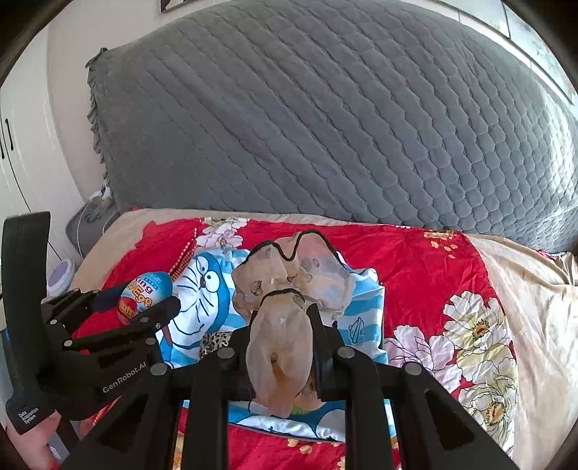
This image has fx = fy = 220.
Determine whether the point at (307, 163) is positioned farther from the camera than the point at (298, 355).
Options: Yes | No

Yes

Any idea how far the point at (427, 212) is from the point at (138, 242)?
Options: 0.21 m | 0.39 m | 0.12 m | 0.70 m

0.70 m

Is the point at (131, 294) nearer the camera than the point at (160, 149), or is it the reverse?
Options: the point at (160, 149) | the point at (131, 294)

the point at (131, 294)

